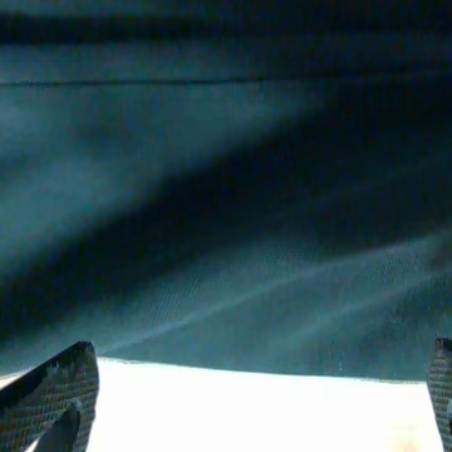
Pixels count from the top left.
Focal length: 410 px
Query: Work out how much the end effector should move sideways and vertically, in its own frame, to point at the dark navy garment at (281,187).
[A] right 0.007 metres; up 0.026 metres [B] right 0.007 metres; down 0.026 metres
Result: [A] right 0.007 metres; up 0.026 metres
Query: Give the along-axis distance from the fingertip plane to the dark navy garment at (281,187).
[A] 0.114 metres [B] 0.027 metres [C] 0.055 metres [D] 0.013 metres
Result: [C] 0.055 metres
